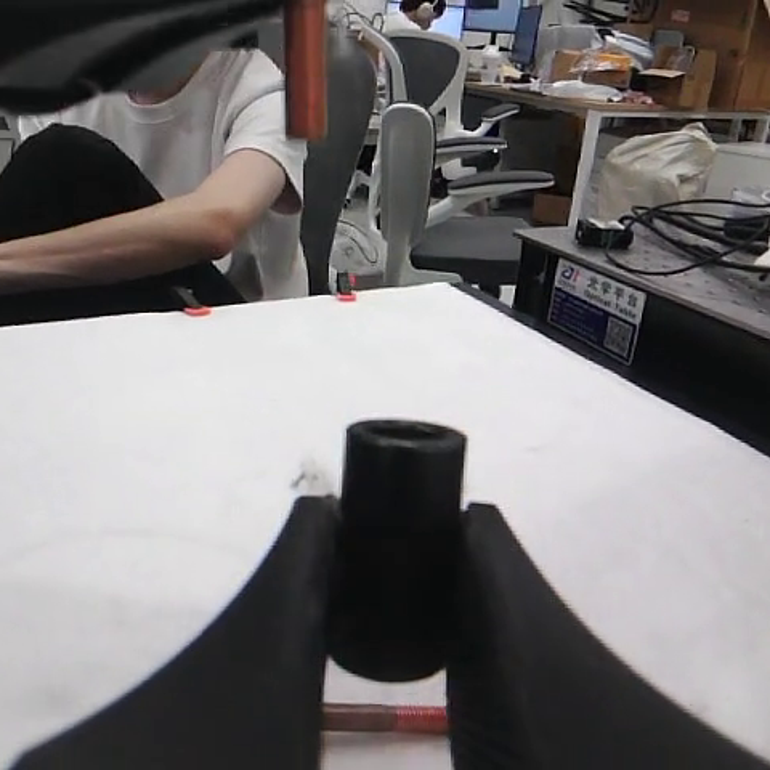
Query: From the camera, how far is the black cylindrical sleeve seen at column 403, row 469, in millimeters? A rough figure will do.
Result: approximately 105 millimetres
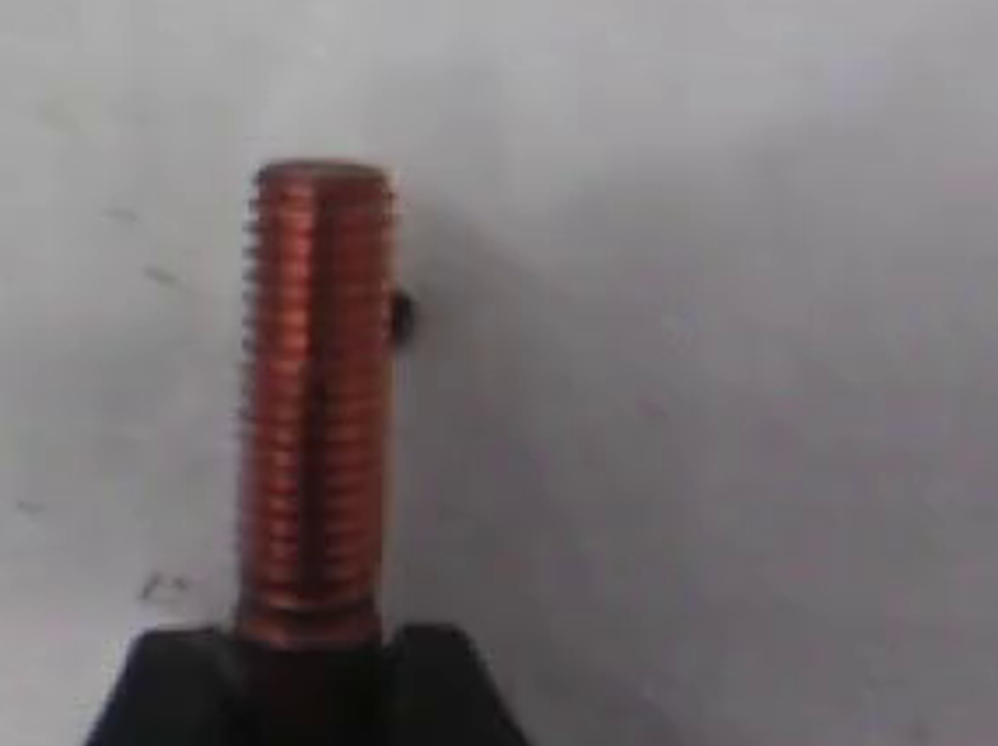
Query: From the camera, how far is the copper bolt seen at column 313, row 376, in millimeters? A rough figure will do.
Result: approximately 100 millimetres
